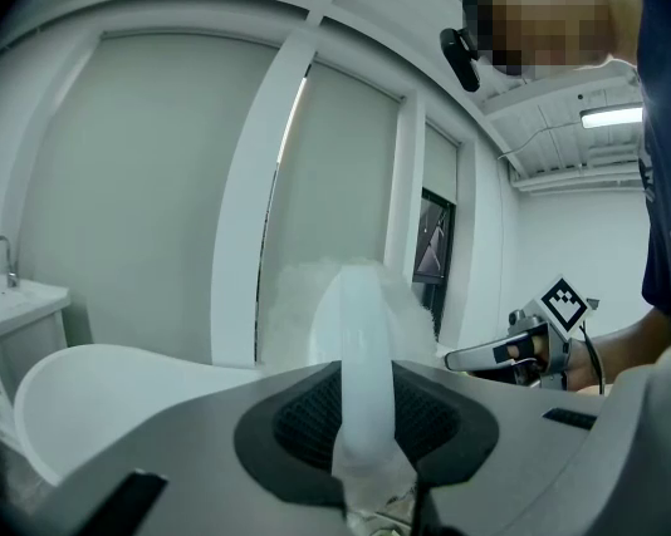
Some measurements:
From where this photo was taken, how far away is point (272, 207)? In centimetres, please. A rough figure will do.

97 centimetres

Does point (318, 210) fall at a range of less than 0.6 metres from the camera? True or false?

False

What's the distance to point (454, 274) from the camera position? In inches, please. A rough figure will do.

62 inches

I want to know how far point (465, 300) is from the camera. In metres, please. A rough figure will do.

1.46 metres

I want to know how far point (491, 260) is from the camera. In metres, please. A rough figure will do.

1.60 metres

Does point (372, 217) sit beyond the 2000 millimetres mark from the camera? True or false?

False

